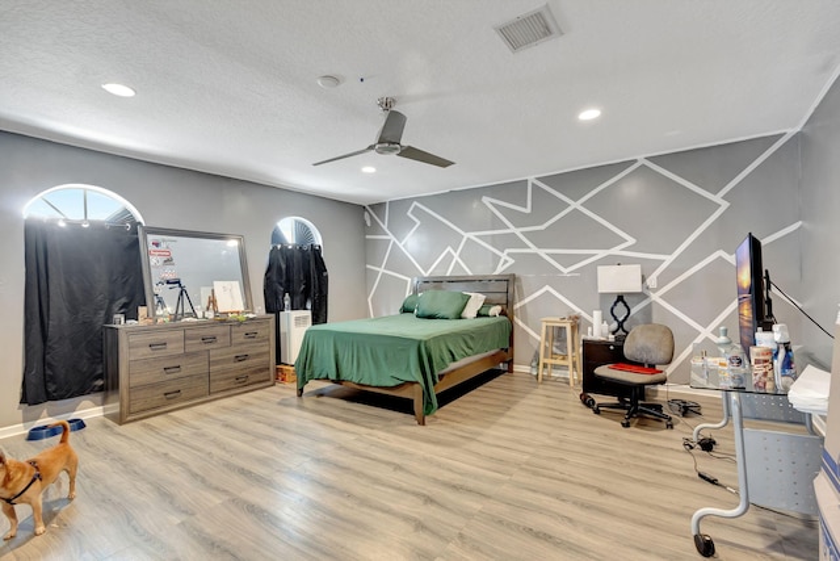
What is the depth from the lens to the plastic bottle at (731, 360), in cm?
188.5
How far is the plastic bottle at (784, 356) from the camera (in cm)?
176.4
